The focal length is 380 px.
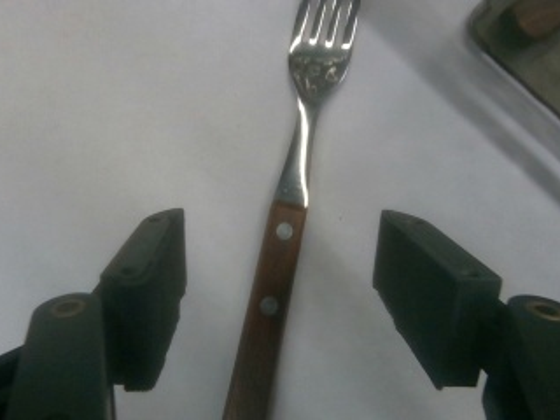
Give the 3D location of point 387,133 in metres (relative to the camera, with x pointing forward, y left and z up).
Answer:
(0.151, -0.041, 0.029)

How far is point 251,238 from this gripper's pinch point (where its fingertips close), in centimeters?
3.5

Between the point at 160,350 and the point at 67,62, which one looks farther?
the point at 67,62

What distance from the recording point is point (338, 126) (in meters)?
0.151

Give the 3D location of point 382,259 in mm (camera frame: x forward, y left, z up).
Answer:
(101, -26, -13)

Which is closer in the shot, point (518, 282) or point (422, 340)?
point (422, 340)

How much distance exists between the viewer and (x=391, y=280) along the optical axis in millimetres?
96

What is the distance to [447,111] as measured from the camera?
0.152 metres

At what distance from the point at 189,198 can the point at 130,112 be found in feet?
0.142

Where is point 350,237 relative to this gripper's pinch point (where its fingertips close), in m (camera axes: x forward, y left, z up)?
(0.034, -0.028, -0.004)

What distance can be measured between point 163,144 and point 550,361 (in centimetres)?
13.4

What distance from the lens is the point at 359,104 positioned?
15.2 centimetres

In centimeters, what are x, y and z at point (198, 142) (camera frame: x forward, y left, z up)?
(14.9, 3.2, 2.7)

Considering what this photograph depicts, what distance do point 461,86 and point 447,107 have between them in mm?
10

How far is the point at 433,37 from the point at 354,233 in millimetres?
84

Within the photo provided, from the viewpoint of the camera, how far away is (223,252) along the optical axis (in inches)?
5.72

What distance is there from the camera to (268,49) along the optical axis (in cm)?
15.3

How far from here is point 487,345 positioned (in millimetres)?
72

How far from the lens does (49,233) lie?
0.145 metres

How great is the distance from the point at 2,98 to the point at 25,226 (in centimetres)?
5.6

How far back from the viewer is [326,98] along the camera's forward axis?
152 mm

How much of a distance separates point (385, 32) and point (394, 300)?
0.365ft

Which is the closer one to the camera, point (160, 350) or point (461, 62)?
point (160, 350)

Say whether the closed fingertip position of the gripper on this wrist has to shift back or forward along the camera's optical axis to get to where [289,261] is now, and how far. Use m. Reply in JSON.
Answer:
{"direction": "forward", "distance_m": 0.029}

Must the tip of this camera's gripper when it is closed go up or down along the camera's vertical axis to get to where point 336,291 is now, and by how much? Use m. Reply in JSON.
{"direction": "down", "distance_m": 0.024}
